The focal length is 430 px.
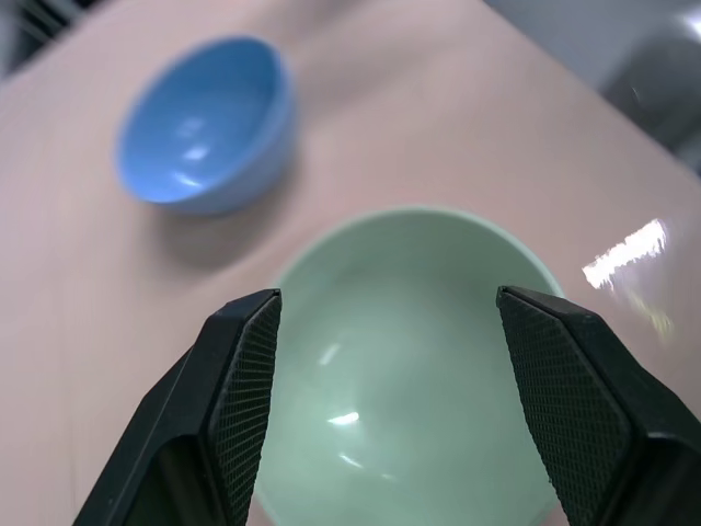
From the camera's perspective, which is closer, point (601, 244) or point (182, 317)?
point (601, 244)

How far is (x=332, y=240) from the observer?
0.196 m

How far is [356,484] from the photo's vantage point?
0.187 m

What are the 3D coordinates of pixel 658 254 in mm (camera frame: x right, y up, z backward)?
(135, 4, -187)

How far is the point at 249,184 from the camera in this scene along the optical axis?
0.251 m

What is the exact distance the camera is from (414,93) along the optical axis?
0.257 metres

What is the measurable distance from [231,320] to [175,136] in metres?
0.277

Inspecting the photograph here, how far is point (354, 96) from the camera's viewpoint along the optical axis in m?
0.271

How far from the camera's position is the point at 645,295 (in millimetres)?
184

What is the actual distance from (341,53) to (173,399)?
278 millimetres

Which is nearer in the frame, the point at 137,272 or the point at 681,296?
the point at 681,296

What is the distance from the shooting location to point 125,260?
0.302 metres

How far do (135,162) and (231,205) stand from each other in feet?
0.269

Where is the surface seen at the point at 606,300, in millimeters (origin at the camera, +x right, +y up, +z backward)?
(112, -16, -187)

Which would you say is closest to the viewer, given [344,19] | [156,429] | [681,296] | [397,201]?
[156,429]

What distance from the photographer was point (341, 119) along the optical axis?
0.881ft

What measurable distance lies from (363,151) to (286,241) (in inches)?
2.74

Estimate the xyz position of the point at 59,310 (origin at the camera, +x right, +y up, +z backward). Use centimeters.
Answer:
(-21.1, -3.3, -31.0)

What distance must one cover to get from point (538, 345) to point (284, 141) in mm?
207

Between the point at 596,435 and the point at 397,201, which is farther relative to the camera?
the point at 397,201

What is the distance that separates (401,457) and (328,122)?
0.644 ft

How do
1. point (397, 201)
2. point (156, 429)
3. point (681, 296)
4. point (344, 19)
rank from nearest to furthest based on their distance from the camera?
1. point (156, 429)
2. point (681, 296)
3. point (397, 201)
4. point (344, 19)

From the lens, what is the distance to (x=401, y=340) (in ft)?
0.667
